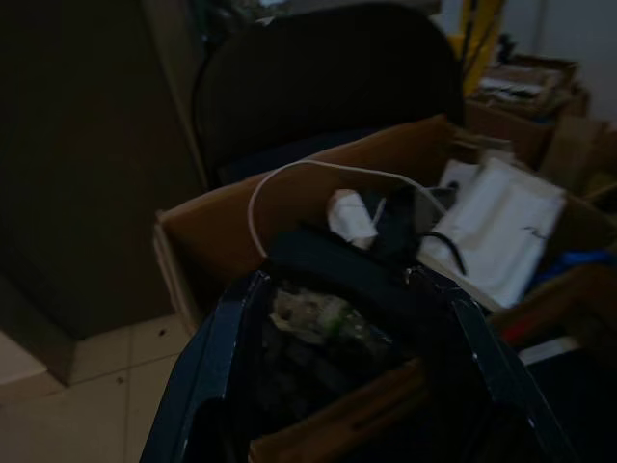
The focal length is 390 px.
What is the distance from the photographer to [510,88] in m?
1.093

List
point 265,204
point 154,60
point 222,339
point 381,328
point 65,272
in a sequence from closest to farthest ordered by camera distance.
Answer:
point 222,339 < point 381,328 < point 265,204 < point 154,60 < point 65,272

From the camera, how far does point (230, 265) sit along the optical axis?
0.579m

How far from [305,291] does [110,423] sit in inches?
28.50

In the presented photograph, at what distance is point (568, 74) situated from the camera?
110.5 centimetres

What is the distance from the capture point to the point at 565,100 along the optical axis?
1.070 m

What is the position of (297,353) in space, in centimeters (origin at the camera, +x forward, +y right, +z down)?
(40.6, -1.5, 12.6)

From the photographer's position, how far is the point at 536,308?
405 mm

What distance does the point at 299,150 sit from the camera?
0.585 metres

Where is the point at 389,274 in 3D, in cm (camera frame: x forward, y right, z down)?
(43.0, 8.4, 4.8)

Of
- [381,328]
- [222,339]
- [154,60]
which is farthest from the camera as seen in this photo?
[154,60]

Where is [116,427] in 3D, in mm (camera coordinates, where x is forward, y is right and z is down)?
(883, -441, 443)

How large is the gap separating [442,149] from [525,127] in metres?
0.612

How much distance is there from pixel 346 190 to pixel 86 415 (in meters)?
0.827

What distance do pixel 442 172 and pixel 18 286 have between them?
3.061ft

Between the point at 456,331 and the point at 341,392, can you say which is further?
the point at 341,392

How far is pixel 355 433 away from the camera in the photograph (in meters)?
0.401

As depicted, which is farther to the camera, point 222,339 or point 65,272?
point 65,272

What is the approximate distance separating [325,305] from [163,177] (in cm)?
54.5

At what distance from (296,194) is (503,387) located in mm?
500

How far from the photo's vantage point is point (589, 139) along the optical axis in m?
0.971

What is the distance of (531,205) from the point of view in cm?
46.5

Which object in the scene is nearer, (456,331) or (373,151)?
(456,331)
